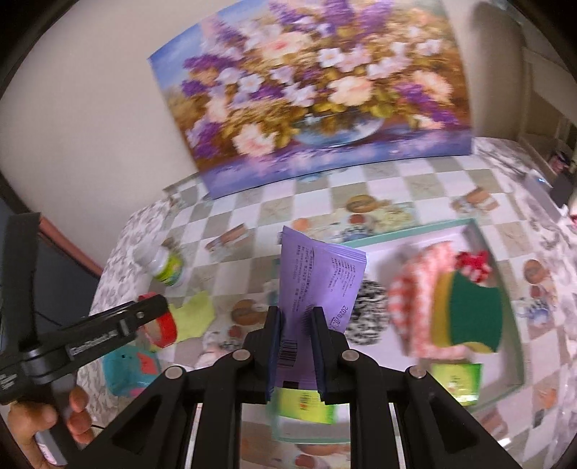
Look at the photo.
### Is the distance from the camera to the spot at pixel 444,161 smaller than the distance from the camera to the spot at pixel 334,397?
no

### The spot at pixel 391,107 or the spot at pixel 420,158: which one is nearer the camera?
the spot at pixel 391,107

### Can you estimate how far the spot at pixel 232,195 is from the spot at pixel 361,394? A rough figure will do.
48 centimeters

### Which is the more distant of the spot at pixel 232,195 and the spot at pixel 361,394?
the spot at pixel 232,195

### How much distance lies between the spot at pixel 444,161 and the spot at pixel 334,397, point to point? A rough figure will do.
44 centimeters

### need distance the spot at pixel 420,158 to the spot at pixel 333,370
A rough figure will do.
42 centimeters

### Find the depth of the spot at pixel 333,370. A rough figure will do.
7 centimeters

